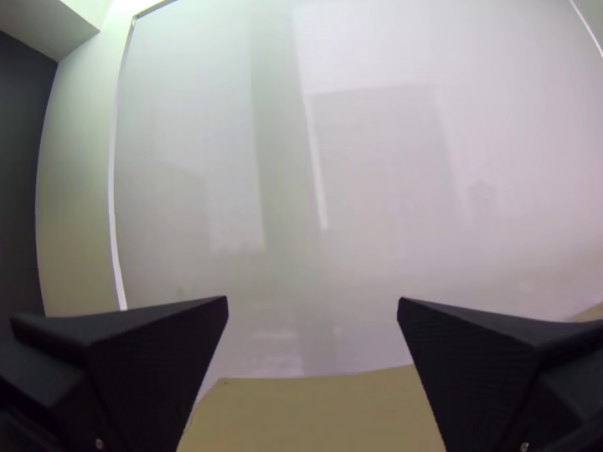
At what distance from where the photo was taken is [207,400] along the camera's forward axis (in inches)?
15.89

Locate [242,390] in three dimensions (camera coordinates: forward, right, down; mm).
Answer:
(439, -105, 286)

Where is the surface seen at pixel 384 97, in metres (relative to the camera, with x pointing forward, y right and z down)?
(0.638, 0.201, -0.316)

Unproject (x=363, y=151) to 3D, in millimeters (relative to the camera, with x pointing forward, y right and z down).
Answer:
(639, 142, -173)

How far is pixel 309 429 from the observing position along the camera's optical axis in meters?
0.310

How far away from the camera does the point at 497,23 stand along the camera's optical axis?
596mm

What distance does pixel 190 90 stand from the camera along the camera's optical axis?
2.300 ft

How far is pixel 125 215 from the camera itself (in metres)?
0.712

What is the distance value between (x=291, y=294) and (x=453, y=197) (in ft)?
1.445

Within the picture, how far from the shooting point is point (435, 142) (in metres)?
0.619

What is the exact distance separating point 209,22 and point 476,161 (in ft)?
2.862

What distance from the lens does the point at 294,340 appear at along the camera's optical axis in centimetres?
63.8

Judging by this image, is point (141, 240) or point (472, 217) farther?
point (141, 240)

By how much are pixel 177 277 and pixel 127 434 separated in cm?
70.0

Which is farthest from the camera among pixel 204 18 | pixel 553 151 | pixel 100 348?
pixel 204 18

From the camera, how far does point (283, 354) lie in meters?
0.639

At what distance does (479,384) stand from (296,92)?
2.348 feet

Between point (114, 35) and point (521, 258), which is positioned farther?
point (114, 35)

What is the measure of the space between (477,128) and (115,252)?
3.433 feet

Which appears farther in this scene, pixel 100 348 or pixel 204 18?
pixel 204 18

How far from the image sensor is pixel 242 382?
47.0cm

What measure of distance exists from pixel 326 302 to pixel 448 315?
579mm

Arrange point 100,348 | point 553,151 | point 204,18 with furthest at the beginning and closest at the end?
point 204,18 > point 553,151 > point 100,348
